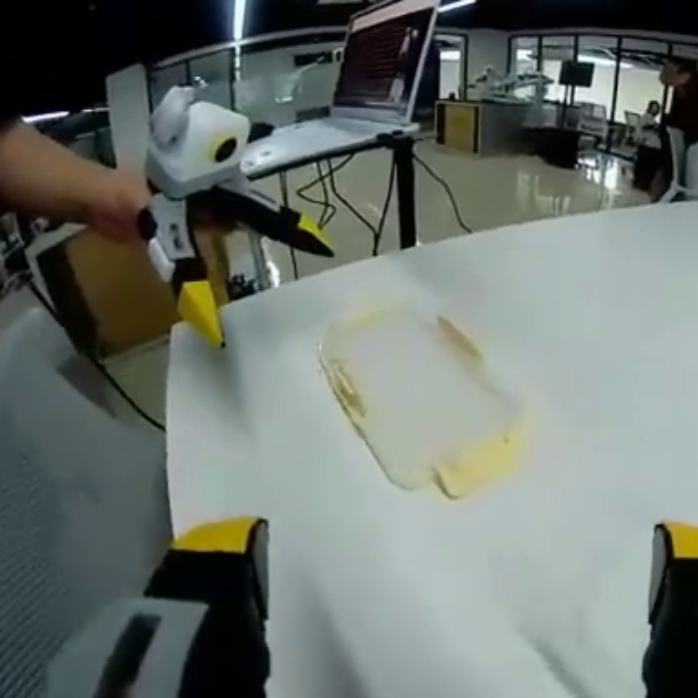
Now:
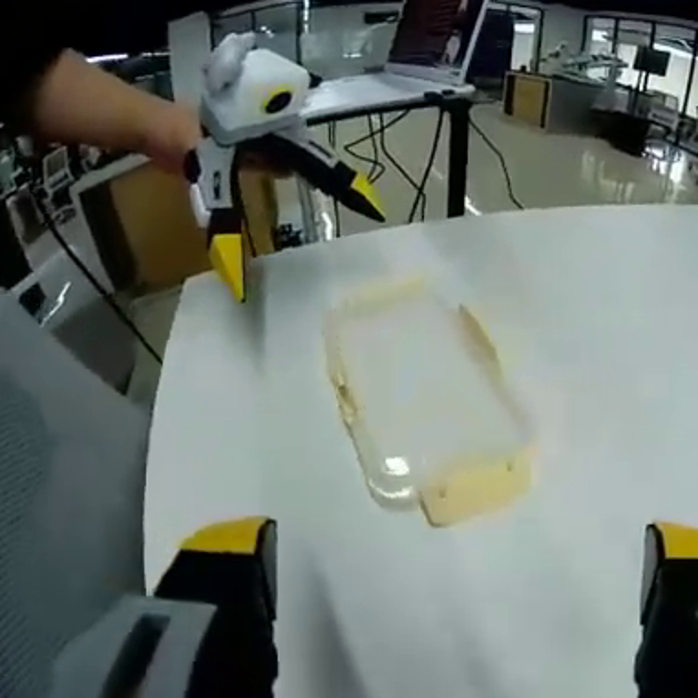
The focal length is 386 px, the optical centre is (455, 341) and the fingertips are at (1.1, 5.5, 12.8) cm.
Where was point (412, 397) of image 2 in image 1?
[410, 397]
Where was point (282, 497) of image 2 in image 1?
[306, 496]
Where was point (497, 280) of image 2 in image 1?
[469, 293]
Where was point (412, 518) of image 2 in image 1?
[429, 494]
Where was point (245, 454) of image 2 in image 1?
[264, 466]
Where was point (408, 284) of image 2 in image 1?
[388, 305]
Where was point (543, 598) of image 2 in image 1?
[555, 546]
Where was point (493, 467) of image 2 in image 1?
[492, 443]
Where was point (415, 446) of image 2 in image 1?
[421, 437]
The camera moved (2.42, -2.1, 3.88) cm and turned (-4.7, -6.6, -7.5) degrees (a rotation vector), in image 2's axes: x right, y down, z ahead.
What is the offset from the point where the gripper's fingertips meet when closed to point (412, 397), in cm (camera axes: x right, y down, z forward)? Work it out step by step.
In image 1: (410, 397)
Lens distortion: small
Corrected for the turn = (410, 397) rotated by (4.7, 6.6, 7.5) degrees = (450, 361)
Parallax in x = 450 - 412 = 38 px
Pixels from centre = 450 - 455 = -5 px
Depth = (focal length × move right - pixels from centre × move ahead) / parallax = (386 × 2.42 - (-5) × 3.88) / 38 = (934.12 - (-19.4)) / 38 = 953.52 / 38 = 25.1 cm
Right of the camera = (x - centre x) × depth / focal length = (412 - 455) × 25.1 / 386 = -2.8 cm
Down from the camera = (y - centre y) × depth / focal length = (397 - 341) × 25.1 / 386 = 3.6 cm
From the fingertips = (right, down, depth) - fingertips = (-2.8, 3.6, 25.1) - (1.1, 5.5, 12.8) = (-3.9, -1.9, 12.3) cm
Would the fingertips close on that exact spot? no
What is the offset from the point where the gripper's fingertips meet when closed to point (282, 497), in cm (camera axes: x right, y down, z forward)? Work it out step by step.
In image 1: (306, 496)
Lens distortion: too large to triangulate
Depth ≈ 19.6 cm
Right of the camera ≈ -10.1 cm
Down from the camera ≈ 9.1 cm
From the fingertips = (right, down, depth) - fingertips = (-10.1, 9.1, 19.6) - (1.1, 5.5, 12.8) = (-11.2, 3.6, 6.8) cm
Would the fingertips close on that exact spot? no
